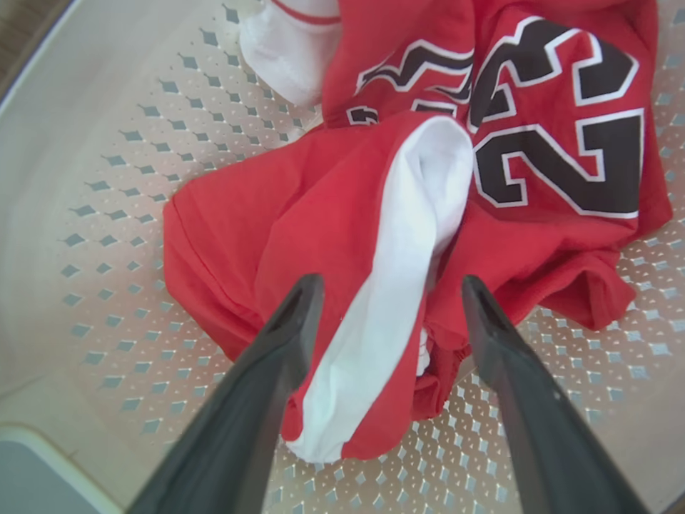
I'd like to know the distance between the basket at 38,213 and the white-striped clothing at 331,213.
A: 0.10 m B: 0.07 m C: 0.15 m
A: 0.10 m
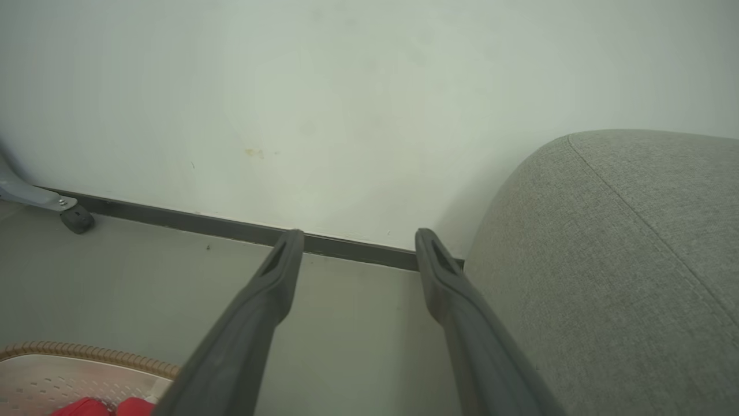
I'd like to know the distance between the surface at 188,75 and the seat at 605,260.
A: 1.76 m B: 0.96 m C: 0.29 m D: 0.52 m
D: 0.52 m
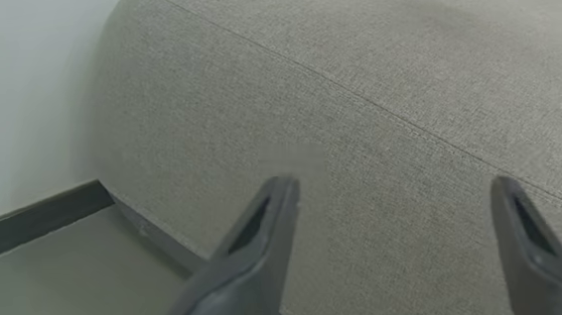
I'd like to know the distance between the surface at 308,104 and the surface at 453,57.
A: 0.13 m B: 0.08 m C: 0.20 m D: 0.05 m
A: 0.13 m
